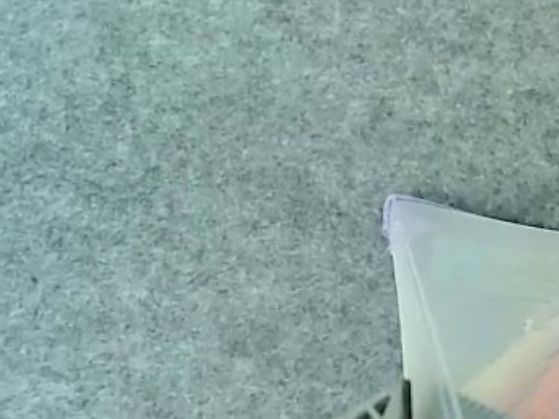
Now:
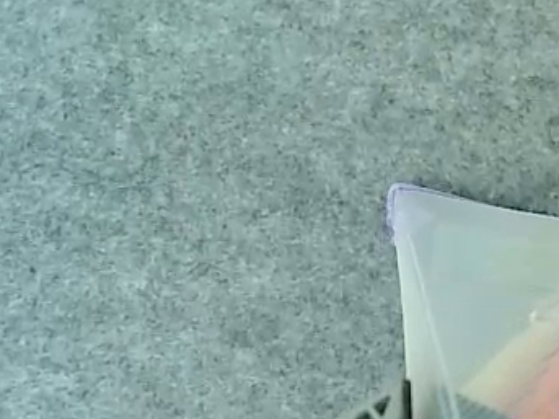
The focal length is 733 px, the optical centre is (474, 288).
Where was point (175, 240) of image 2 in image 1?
[175, 250]
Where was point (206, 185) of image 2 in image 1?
[206, 196]
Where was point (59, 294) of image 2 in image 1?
[60, 303]
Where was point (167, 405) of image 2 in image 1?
[166, 414]
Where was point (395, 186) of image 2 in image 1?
[391, 197]
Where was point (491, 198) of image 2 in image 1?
[488, 209]
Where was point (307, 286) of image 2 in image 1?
[306, 296]
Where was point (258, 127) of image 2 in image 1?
[258, 139]
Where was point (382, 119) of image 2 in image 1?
[381, 132]
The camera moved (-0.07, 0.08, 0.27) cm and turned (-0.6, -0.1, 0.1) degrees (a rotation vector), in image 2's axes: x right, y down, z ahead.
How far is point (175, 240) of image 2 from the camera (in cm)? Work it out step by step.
In image 1: (175, 250)
Lens distortion: small
Without the rotation = (175, 250) rotated by (0.6, 0.1, -0.1) degrees = (176, 243)
Shift in y = 243 - 240 = 3 px, too small to triangulate
Depth by eye: about 27.5 cm
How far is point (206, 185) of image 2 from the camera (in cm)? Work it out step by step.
In image 1: (206, 196)
Lens distortion: small
Without the rotation = (206, 196) rotated by (0.6, 0.1, -0.1) degrees = (207, 189)
Shift in y = 189 - 185 = 4 px, too small to triangulate
Depth by eye: about 27.7 cm
